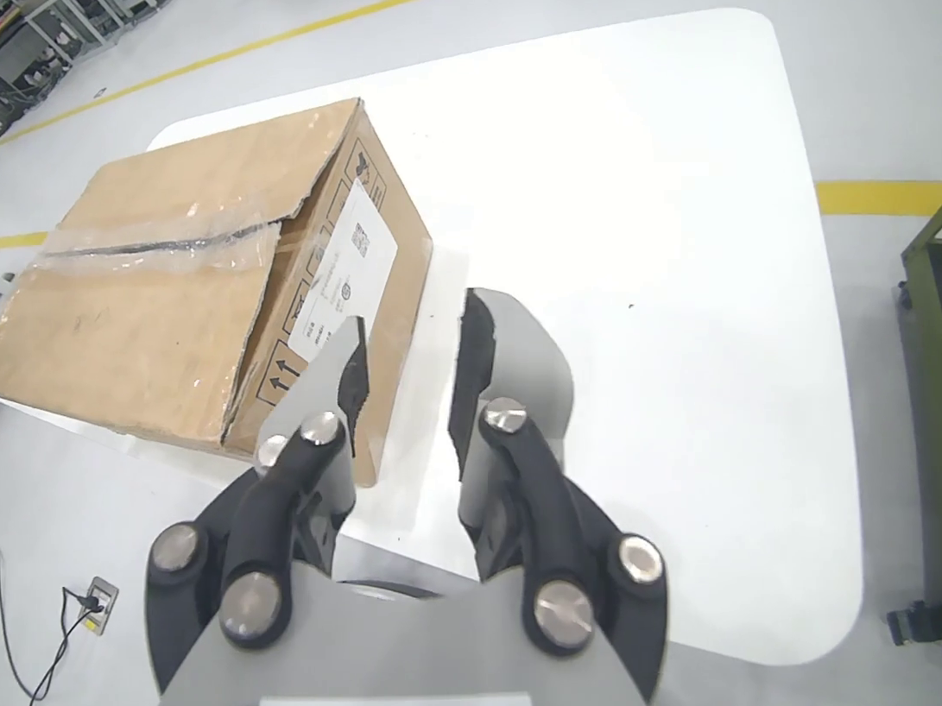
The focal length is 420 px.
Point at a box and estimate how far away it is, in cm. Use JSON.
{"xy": [204, 267], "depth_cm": 24.7}
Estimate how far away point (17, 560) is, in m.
1.238
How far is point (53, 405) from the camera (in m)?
0.253
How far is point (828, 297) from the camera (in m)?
0.260
